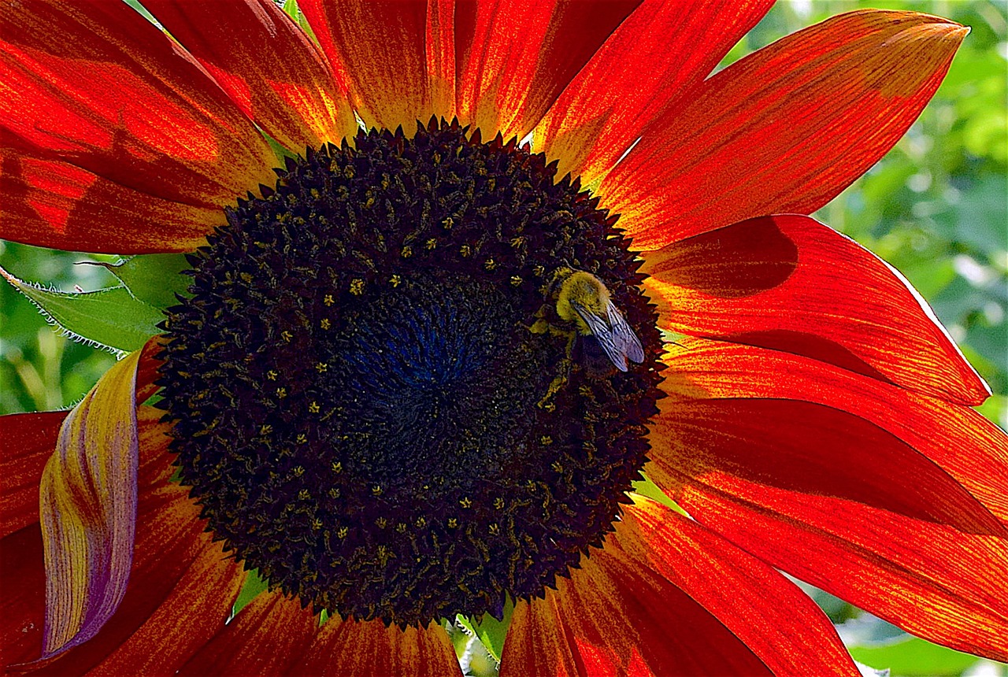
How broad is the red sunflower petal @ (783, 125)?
26 millimetres
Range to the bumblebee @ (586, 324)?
235 millimetres
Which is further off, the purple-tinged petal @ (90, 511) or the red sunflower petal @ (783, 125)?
the red sunflower petal
